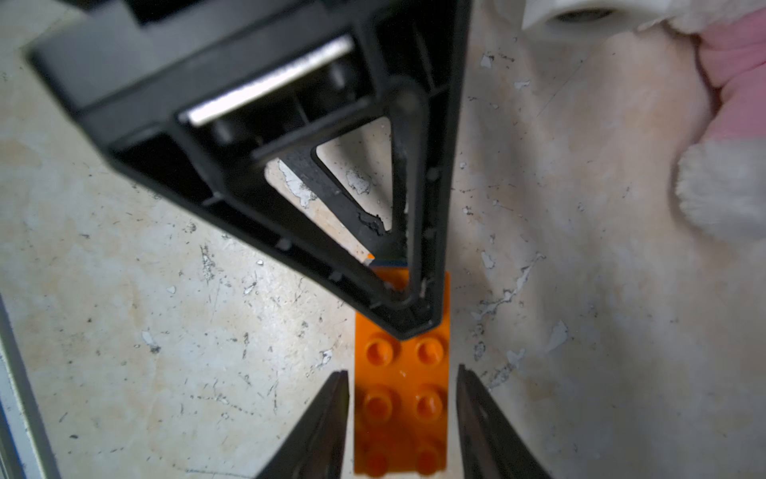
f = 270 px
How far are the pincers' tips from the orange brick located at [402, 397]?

0.4cm

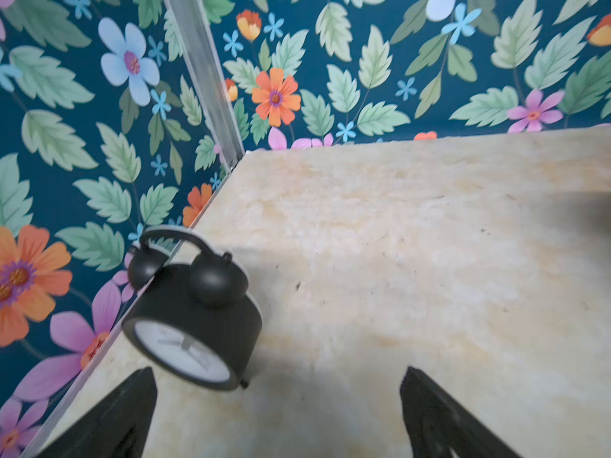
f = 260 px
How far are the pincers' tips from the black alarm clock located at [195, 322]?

7.6cm

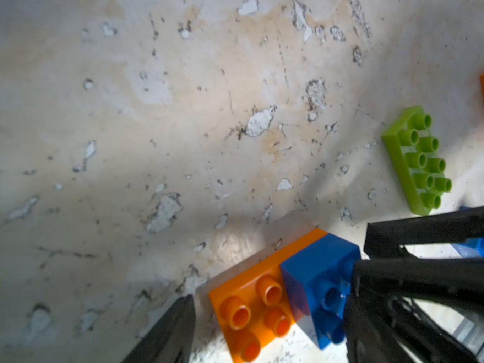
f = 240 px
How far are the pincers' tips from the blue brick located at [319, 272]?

2.3cm

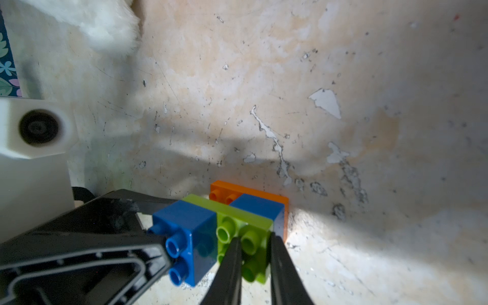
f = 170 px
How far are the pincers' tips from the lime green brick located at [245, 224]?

1.7cm

